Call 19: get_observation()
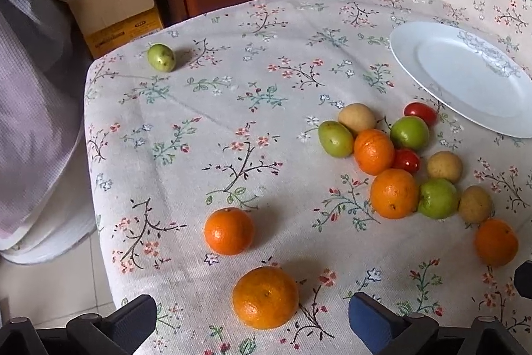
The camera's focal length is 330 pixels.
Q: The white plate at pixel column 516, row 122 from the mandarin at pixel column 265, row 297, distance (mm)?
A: 300
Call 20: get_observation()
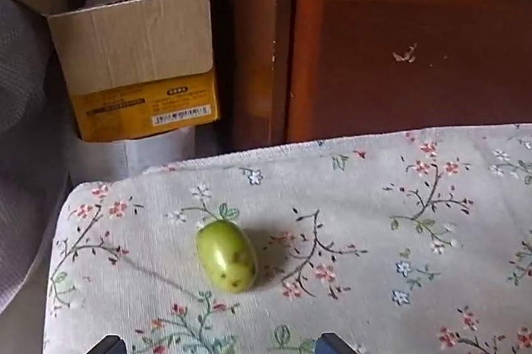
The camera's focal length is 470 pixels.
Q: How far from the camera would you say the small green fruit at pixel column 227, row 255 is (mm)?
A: 212
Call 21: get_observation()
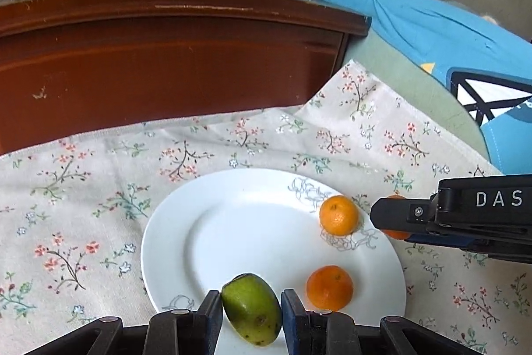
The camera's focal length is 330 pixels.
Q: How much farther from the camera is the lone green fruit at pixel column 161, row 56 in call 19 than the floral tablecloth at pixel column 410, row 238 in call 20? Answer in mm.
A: 48
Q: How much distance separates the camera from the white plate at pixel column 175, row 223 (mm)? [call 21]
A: 244
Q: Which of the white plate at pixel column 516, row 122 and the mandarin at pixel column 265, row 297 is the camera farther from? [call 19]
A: white plate
